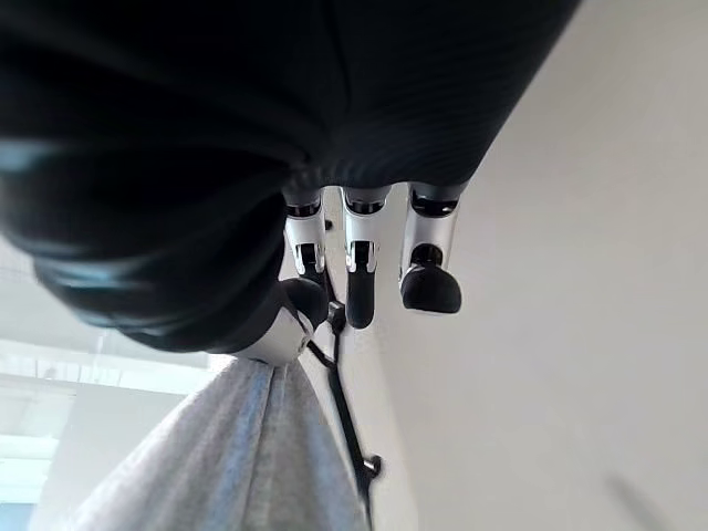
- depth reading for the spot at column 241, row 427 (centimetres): 6.8
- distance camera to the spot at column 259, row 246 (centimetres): 6.9
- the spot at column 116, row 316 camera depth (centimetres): 6.2
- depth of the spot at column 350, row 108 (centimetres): 7.1
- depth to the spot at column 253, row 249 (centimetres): 6.7
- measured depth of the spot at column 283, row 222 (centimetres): 7.6
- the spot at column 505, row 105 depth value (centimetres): 7.3
